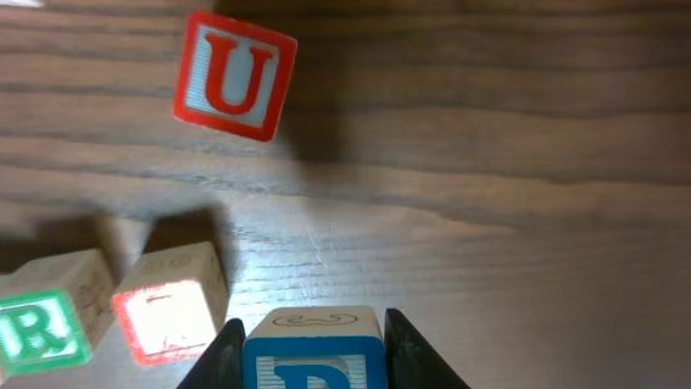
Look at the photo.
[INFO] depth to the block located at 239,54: 11 cm
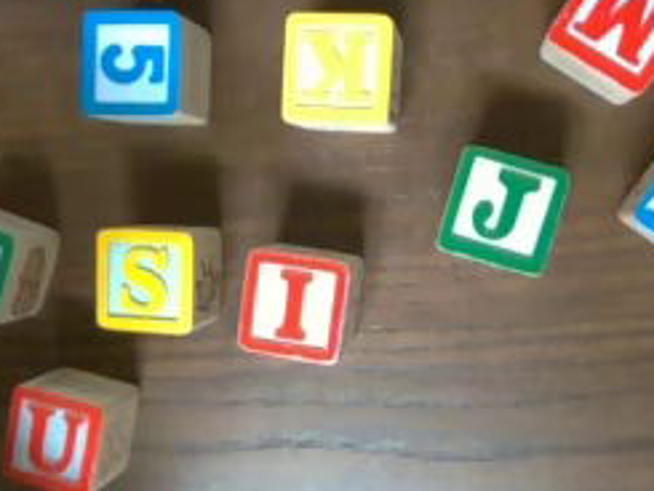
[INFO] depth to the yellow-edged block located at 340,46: 24 cm
